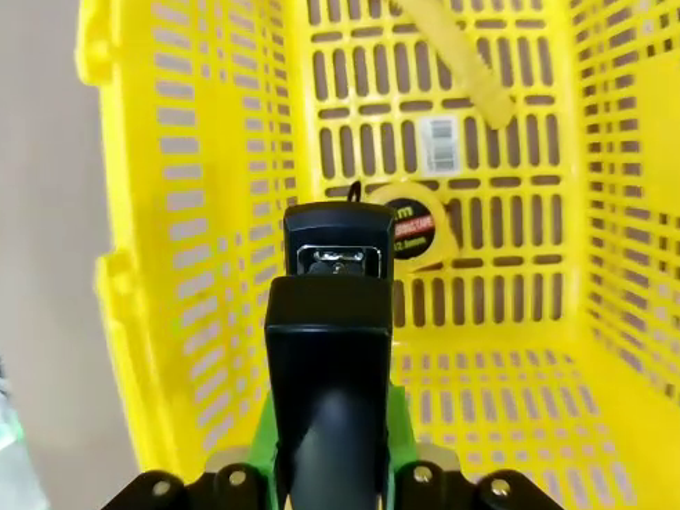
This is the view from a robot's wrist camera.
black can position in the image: black can not found
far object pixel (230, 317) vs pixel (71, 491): pixel (71, 491)
